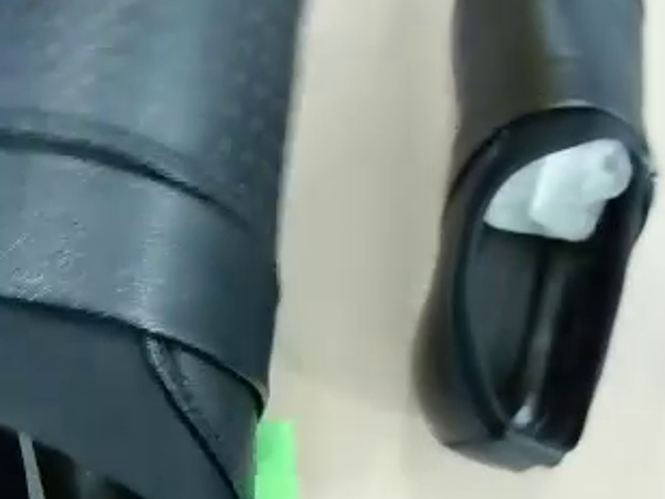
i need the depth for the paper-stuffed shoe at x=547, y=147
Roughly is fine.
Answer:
0.25 metres from the camera.
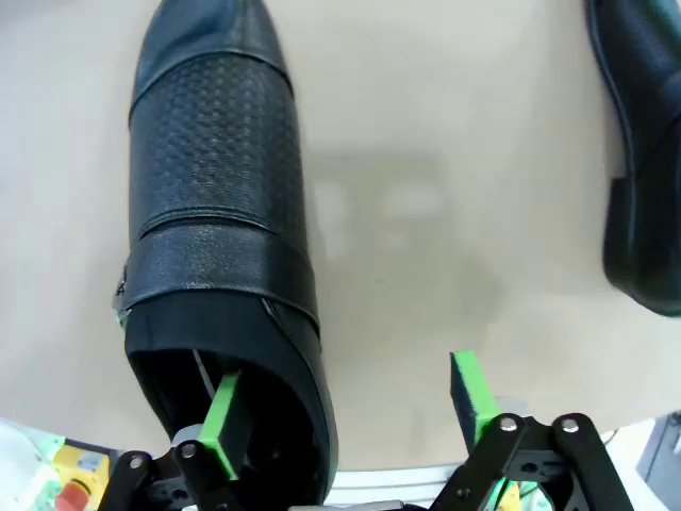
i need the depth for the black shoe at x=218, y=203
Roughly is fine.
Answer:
0.12 metres from the camera.
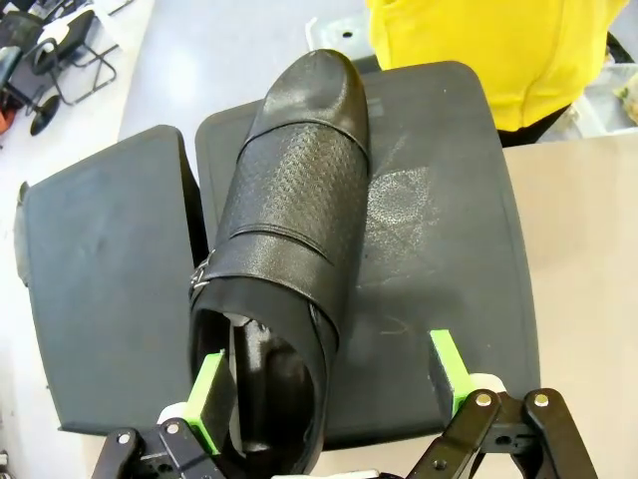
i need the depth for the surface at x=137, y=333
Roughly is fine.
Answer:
0.26 metres from the camera.
